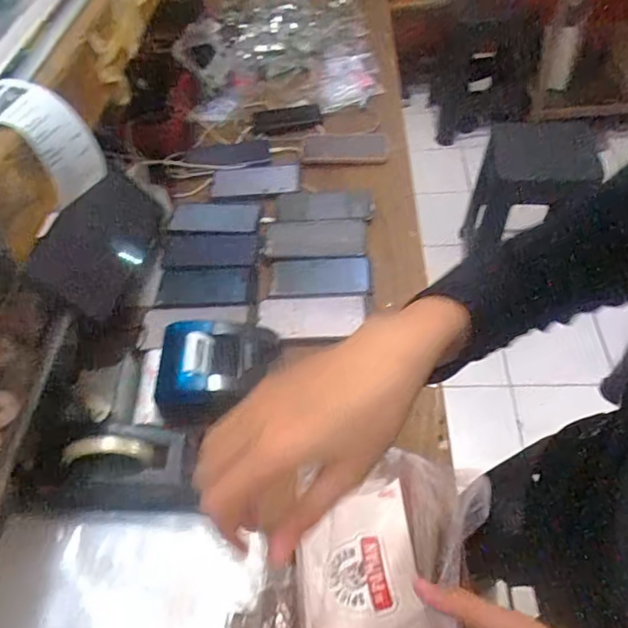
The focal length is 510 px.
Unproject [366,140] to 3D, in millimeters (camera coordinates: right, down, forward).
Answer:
(109, -362, 1061)

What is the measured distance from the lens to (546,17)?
52.8 centimetres

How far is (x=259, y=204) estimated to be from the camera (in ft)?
3.176

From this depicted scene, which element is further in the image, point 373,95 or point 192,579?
point 373,95

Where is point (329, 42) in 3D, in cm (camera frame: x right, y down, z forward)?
(4.4, -78.5, 146.6)

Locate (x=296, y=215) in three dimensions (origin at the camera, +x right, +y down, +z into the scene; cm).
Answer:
(-3.3, -18.3, 94.7)

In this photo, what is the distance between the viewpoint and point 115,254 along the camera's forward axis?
0.871m

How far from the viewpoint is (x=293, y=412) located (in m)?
0.261

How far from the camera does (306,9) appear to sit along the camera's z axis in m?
1.613

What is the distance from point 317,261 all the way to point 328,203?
159 mm

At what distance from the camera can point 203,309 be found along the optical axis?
81.3 centimetres

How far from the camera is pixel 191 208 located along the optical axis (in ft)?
3.205

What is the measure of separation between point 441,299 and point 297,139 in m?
0.875

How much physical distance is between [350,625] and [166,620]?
0.655 ft

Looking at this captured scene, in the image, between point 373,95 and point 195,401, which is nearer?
point 195,401

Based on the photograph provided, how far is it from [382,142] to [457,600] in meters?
0.923

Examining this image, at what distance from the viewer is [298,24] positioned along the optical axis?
1.532 metres

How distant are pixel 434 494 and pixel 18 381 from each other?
50.9cm

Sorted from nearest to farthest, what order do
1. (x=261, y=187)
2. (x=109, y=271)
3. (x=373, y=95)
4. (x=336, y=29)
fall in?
(x=109, y=271) → (x=261, y=187) → (x=373, y=95) → (x=336, y=29)

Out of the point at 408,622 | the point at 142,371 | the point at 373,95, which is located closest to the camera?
the point at 408,622

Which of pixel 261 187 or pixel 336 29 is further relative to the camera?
pixel 336 29

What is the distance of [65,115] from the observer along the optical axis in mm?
447
